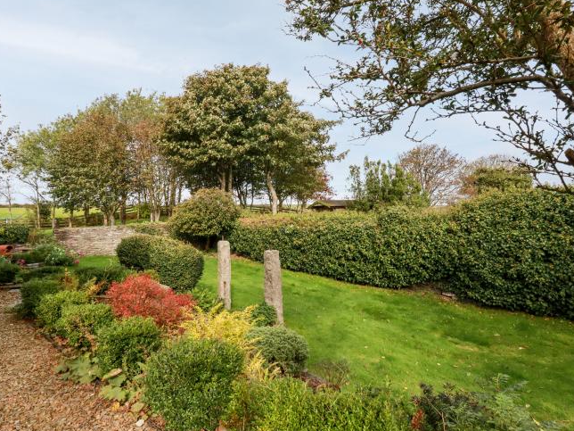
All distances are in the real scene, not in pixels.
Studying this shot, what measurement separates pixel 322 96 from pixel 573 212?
8723 mm

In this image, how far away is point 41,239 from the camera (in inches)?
642

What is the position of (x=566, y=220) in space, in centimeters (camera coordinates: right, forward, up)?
(767, 809, -15)

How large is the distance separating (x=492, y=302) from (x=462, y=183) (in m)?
24.2

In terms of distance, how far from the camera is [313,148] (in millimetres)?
25852

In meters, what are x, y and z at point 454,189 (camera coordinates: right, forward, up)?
(17.11, 30.29, 2.65)

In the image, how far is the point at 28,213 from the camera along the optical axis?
1376 inches

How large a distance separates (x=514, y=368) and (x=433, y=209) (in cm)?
598

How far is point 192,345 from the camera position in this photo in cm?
355

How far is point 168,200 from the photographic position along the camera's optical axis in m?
31.7

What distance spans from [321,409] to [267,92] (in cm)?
2263

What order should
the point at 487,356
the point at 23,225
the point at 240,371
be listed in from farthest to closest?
the point at 23,225, the point at 487,356, the point at 240,371

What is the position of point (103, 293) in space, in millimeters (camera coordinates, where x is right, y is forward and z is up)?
(-4924, 8141, -2083)

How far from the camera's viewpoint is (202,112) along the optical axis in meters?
22.2

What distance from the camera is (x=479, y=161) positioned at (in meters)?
31.3

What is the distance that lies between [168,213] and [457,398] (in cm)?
3241

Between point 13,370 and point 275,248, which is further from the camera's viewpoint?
point 275,248

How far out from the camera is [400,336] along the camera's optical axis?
7.55m

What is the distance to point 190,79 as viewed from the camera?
77.6 ft

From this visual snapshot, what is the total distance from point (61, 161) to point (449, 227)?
104 ft

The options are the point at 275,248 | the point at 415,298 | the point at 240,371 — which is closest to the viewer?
the point at 240,371

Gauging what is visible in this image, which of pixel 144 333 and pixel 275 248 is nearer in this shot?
pixel 144 333

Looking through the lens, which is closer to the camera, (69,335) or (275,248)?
(69,335)
